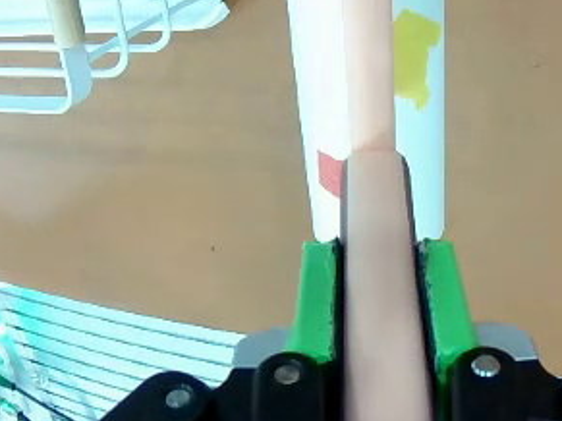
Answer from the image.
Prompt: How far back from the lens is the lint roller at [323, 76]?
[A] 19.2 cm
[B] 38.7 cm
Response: A

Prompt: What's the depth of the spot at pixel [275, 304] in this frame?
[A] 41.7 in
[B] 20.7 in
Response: B

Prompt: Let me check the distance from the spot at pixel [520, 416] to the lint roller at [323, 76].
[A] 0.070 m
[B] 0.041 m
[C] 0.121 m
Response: C

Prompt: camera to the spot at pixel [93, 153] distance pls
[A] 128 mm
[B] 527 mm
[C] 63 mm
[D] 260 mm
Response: B

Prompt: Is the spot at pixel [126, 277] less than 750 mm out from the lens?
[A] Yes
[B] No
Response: A

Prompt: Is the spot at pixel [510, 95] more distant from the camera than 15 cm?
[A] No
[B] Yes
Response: B

